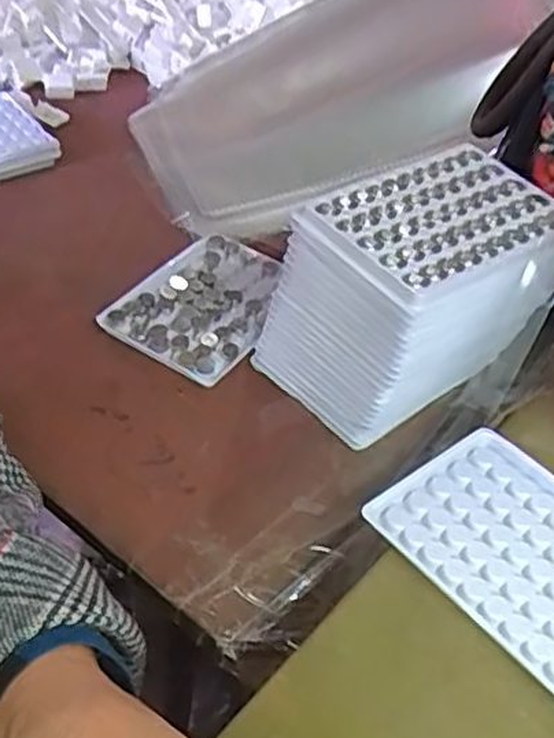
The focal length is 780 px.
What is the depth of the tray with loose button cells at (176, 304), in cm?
51.5
